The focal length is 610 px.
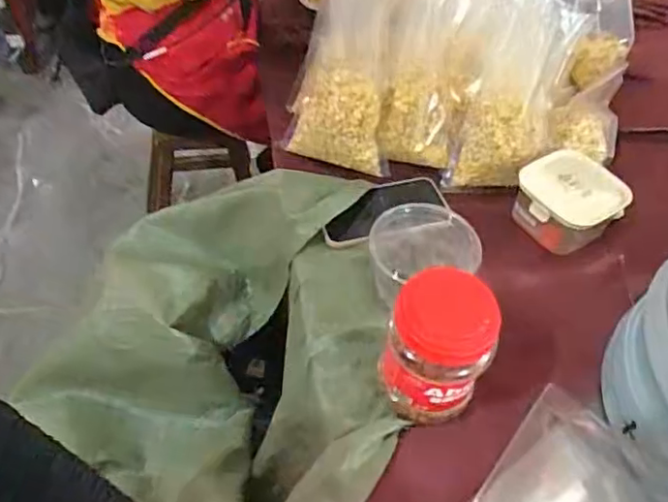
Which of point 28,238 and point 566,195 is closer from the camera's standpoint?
point 566,195

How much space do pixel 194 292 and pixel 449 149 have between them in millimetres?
362

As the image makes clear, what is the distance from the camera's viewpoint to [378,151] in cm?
75.3

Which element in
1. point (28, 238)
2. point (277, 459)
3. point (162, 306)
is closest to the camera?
point (277, 459)

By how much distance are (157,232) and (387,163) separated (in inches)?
12.42

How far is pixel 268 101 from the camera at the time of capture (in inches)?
38.30

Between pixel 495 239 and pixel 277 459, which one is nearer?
pixel 277 459

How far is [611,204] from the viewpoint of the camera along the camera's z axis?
0.69m

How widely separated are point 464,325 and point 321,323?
17.4 cm

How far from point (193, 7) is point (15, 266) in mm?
856

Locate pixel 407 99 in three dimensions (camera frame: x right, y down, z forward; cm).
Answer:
(8.7, -18.0, 72.9)

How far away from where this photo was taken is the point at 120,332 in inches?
27.77

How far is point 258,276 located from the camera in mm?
778

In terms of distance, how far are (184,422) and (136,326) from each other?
0.450ft

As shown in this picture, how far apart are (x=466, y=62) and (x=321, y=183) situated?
0.26m

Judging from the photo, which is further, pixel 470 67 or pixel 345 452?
pixel 470 67

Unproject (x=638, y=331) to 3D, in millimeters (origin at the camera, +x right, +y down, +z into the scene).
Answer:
(290, 77, 585)

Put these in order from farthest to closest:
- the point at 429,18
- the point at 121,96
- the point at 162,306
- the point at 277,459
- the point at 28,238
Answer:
the point at 28,238, the point at 121,96, the point at 429,18, the point at 162,306, the point at 277,459

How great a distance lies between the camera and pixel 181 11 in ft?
2.73

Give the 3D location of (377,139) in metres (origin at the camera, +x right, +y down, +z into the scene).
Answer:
(0.053, -0.138, 0.761)

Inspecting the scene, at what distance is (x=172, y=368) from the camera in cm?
74.1

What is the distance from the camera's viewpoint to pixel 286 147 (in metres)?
0.80

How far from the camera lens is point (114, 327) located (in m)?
0.71
